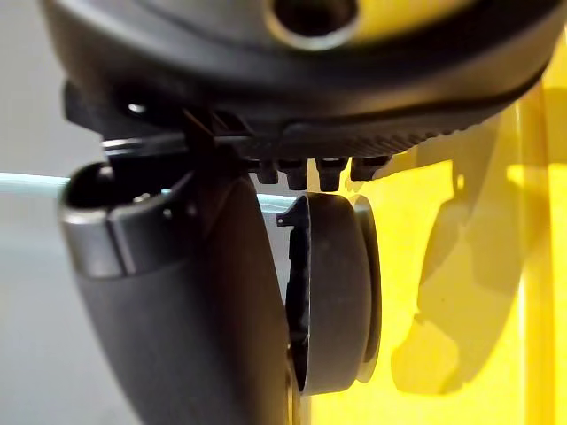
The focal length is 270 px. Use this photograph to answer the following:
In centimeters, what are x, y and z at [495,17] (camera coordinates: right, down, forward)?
(3.1, -3.0, 3.9)

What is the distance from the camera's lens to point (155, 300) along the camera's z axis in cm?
4.2

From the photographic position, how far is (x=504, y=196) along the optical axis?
7.6 centimetres

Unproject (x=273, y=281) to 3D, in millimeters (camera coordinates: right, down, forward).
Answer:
(-5, 19, 79)

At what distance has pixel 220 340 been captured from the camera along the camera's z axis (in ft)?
0.163

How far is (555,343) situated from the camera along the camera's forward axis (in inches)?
2.43

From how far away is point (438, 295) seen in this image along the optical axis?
10.1 centimetres

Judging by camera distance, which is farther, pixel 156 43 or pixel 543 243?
pixel 543 243

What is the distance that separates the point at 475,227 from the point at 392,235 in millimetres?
51

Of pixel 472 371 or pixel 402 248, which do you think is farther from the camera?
pixel 402 248

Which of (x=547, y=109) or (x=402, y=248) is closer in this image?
(x=547, y=109)

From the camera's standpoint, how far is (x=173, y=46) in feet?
0.133

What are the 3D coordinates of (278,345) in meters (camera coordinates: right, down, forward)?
(-0.003, 0.037, 0.076)

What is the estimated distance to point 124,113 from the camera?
5.2 centimetres

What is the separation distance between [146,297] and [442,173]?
0.104m

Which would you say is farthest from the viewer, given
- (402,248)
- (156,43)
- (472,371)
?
(402,248)

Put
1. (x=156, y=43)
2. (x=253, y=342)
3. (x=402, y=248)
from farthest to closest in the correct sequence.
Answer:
1. (x=402, y=248)
2. (x=253, y=342)
3. (x=156, y=43)

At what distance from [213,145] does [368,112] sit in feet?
0.112

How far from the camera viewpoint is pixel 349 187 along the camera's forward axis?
0.194 meters

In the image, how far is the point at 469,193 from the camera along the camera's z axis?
0.088m

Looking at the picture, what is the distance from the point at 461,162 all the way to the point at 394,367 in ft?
0.320

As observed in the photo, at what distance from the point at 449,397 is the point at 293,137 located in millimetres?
103

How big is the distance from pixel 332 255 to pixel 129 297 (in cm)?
11.9
